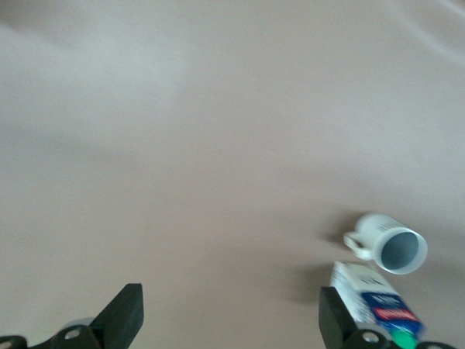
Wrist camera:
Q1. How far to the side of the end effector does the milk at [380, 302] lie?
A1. right: 22.2 centimetres

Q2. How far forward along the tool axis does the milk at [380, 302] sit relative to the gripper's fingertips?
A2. around 31.0 centimetres

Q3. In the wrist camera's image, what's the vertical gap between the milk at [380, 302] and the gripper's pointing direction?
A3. down: 15.0 centimetres

